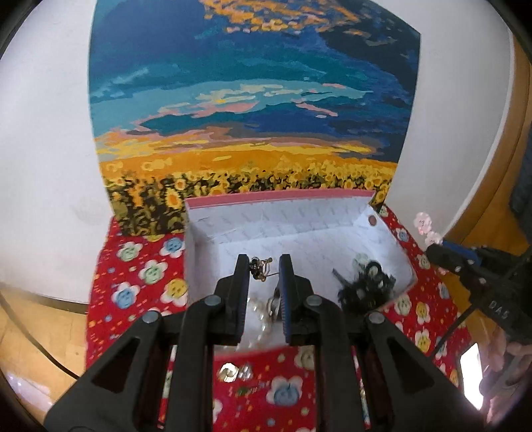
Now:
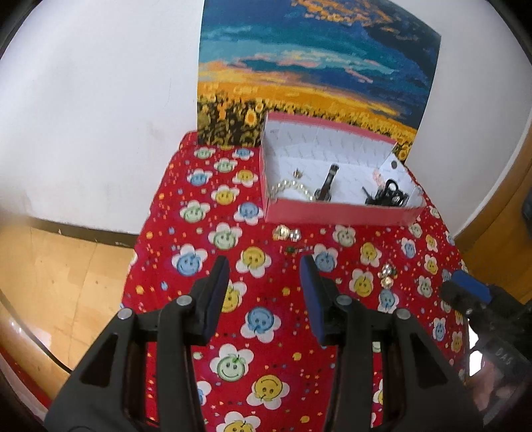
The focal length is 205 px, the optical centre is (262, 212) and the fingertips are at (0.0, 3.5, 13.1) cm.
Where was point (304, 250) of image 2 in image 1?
[260, 388]
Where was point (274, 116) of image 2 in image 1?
[198, 201]
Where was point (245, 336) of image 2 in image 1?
out of view
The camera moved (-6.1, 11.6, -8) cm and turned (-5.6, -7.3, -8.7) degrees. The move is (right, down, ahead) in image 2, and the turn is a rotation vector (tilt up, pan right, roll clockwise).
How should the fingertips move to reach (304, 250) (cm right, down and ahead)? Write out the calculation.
Match in image 1: (260, 388)
Lens distortion: too large to triangulate
Depth by eye: about 24.8 cm
Right of the camera: about 5.2 cm
Down from the camera: about 4.8 cm
Offset = (right, down, depth) - fingertips = (5.2, 4.8, 24.8) - (0.0, 3.5, 13.1) = (5.2, 1.3, 11.7) cm
Between the fingers? no
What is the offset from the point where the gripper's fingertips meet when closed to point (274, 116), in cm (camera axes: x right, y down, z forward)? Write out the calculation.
Match in image 1: (198, 201)
Lens distortion: too large to triangulate
Depth by eye: about 31.1 cm
Right of the camera: about 1.9 cm
Down from the camera: about -15.8 cm
Offset = (right, down, depth) - fingertips = (1.9, -15.8, 31.1) - (0.0, 3.5, 13.1) = (1.9, -19.3, 18.0) cm
Between the fingers? no
